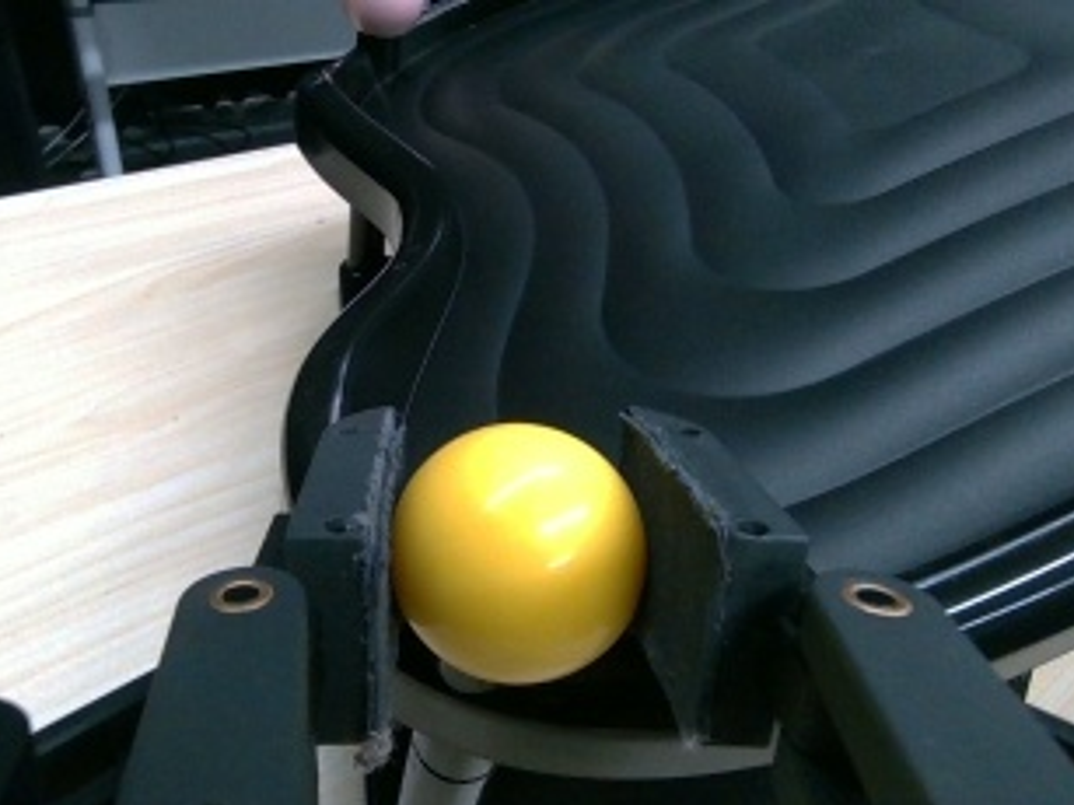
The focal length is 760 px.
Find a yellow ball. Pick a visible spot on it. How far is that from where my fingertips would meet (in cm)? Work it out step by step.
Where the fingertips would meet: pixel (509, 471), depth: about 11.4 cm
Yellow ball: pixel (519, 533), depth: about 8.5 cm
Ahead = object depth - fingertip depth = 8.5 - 11.4 = -2.9 cm
Right of the fingertips: about -0.1 cm
Down from the fingertips: about 0.5 cm
Distance = sqrt(ahead^2 + right^2 + down^2) = sqrt((-2.9)^2 + (-0.1)^2 + 0.5^2) = 2.9 cm
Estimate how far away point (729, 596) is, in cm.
7.2
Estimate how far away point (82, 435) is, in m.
0.275
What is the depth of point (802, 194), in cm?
17.7
